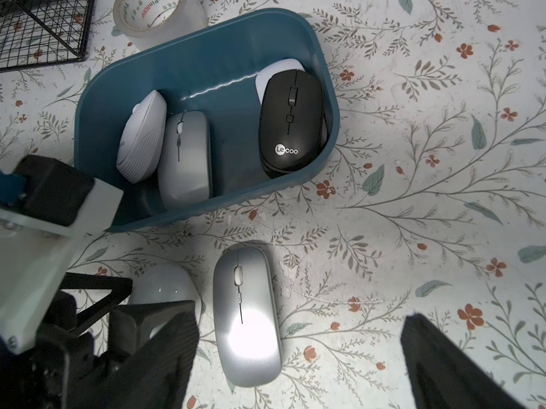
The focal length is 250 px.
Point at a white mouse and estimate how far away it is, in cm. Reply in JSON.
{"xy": [140, 143], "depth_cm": 25.0}
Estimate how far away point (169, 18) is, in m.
0.29
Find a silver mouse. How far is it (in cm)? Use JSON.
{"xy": [243, 302], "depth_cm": 22.5}
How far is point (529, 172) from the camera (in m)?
0.24
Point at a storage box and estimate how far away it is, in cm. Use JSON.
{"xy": [201, 69], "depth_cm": 28.2}
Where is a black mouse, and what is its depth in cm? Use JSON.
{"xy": [291, 110], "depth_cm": 22.5}
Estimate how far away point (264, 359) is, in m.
0.22
